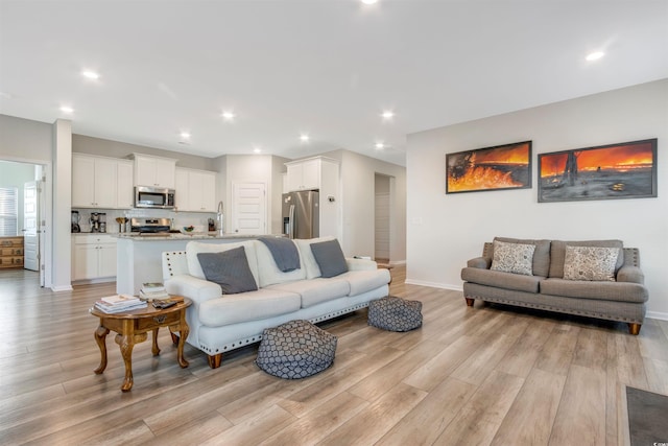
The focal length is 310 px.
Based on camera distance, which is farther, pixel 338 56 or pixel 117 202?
pixel 117 202

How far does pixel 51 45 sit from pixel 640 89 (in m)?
6.18

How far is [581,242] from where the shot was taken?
3771 millimetres

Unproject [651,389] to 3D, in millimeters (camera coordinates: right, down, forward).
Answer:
(2055, 1073, 2035)

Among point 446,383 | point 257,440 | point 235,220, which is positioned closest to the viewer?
point 257,440

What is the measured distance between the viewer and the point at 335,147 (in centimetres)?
655

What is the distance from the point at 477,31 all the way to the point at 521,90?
1557 millimetres

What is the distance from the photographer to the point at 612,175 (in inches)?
149

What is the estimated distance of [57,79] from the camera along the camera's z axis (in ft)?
11.6

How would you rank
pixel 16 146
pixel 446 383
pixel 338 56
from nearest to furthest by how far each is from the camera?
pixel 446 383 → pixel 338 56 → pixel 16 146

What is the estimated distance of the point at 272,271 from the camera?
3.36m

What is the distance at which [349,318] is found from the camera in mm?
3607

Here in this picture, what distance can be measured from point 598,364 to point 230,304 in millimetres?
2836

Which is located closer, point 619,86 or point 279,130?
point 619,86

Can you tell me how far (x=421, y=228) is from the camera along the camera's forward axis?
17.8 feet

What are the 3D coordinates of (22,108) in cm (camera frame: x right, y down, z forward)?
(-435, -160, 439)

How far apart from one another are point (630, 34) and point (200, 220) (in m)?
7.59

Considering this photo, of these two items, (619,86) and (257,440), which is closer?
(257,440)

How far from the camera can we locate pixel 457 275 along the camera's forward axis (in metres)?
5.00

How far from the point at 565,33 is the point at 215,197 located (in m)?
6.82

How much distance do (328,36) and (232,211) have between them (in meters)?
5.22

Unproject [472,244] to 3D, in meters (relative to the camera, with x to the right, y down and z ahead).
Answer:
(2.14, 0.34, 4.87)

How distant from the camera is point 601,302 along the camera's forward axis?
3.18m
